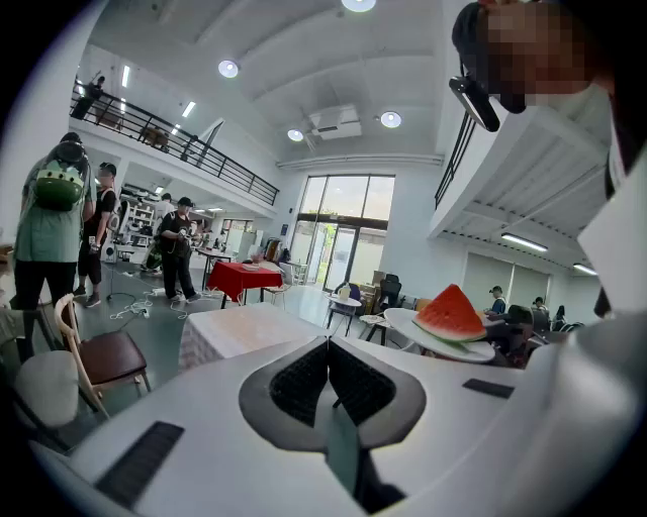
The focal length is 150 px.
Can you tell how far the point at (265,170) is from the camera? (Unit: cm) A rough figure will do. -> 534 cm
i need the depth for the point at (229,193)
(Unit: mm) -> 4241 mm
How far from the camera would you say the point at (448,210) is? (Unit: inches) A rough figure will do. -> 82 in
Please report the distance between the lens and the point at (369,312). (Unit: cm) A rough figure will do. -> 365 cm
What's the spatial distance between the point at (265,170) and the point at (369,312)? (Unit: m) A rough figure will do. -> 6.26 m
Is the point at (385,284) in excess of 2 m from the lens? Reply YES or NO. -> YES
